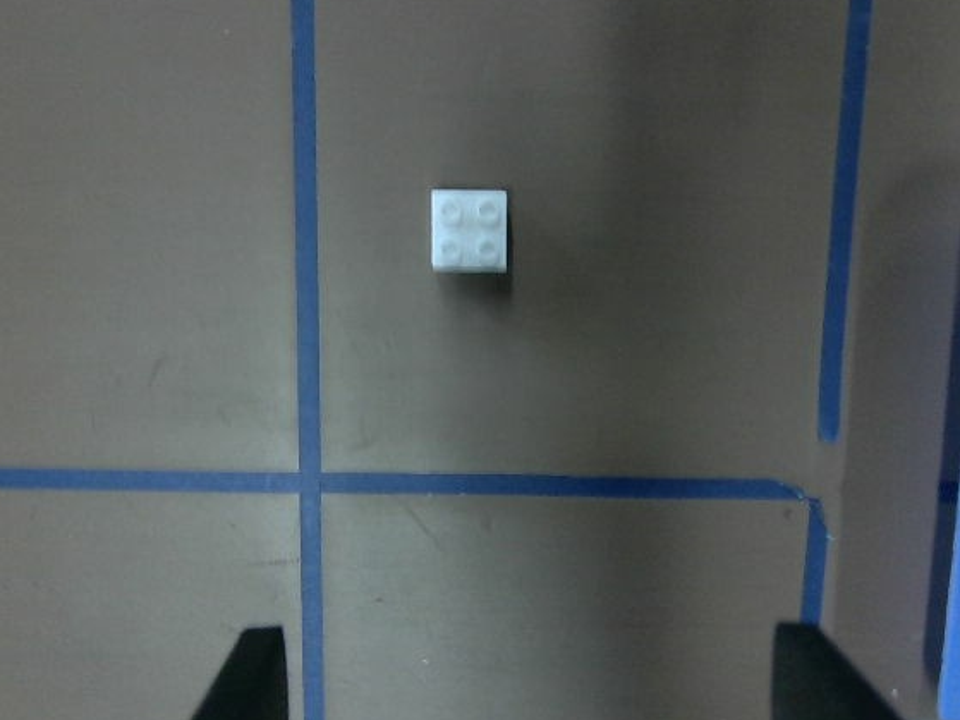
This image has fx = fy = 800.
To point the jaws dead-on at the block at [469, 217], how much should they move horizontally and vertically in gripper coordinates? Left: 15 millimeters / up: 93 millimeters
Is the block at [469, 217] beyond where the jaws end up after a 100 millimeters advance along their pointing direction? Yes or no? Yes
